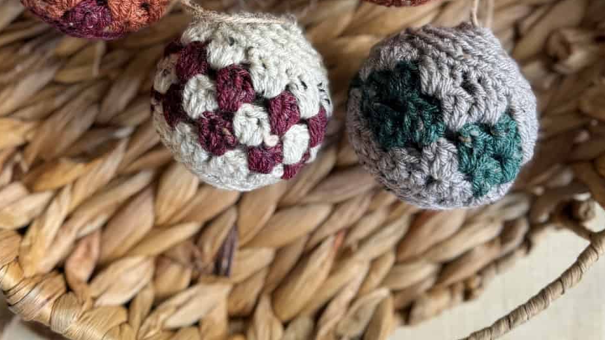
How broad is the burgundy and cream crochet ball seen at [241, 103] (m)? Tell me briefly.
Somewhere near 0.068 metres.
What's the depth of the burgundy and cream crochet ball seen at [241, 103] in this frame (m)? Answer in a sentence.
The camera is 0.474 metres from the burgundy and cream crochet ball seen at [241, 103].
